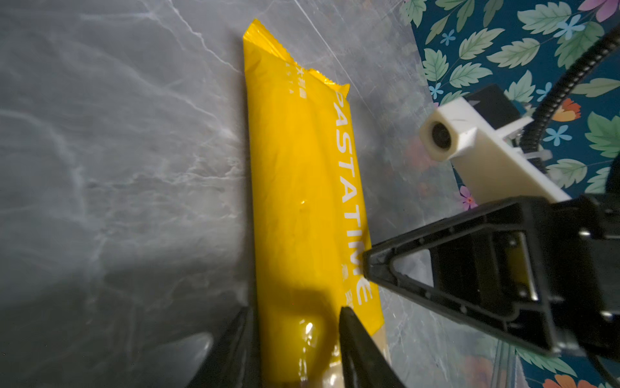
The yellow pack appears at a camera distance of 10.2 cm.
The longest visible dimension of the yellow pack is 14.3 cm.
